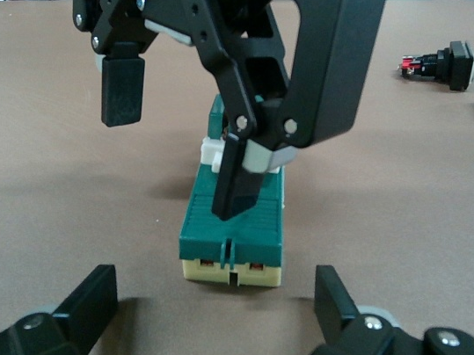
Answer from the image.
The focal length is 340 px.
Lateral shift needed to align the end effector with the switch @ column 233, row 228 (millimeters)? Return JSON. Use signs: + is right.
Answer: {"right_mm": 9}
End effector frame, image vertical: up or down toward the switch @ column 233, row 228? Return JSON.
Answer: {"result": "up"}
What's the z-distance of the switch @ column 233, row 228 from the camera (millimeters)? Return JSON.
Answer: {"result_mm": 146}
